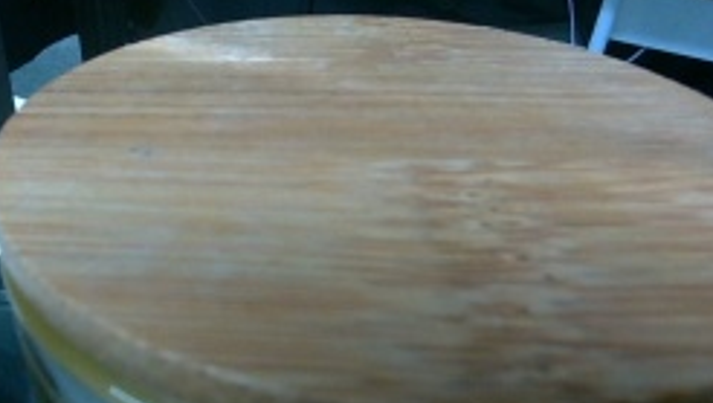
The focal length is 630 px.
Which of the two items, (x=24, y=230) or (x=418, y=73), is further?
(x=418, y=73)

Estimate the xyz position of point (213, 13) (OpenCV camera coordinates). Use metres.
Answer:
(-0.365, -0.477, 1.551)

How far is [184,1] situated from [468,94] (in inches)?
61.01

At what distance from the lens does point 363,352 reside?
0.052m

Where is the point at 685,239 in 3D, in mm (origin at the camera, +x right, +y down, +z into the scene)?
(33, 4, 69)

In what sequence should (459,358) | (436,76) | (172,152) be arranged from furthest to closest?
(436,76) → (172,152) → (459,358)

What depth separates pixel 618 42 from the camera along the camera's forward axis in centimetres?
174.9

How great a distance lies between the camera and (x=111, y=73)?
8.8cm

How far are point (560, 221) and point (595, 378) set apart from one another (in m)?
0.021

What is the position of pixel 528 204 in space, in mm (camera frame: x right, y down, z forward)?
(18, 0, 72)

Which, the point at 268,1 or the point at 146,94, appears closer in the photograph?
the point at 146,94

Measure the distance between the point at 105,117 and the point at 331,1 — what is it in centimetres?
154.0

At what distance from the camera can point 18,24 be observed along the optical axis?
4.556 ft

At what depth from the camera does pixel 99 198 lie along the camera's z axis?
6.5 cm

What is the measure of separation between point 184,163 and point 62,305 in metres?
0.024

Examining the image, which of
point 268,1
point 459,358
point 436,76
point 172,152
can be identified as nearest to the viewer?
point 459,358

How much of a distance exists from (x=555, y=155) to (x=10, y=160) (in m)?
0.065

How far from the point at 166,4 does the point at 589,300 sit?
1.624 meters

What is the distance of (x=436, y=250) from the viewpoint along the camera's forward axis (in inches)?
2.51

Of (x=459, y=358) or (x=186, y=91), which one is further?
(x=186, y=91)

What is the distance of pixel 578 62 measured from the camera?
0.108m

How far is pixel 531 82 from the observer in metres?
0.099

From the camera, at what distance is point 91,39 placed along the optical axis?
142.8 centimetres
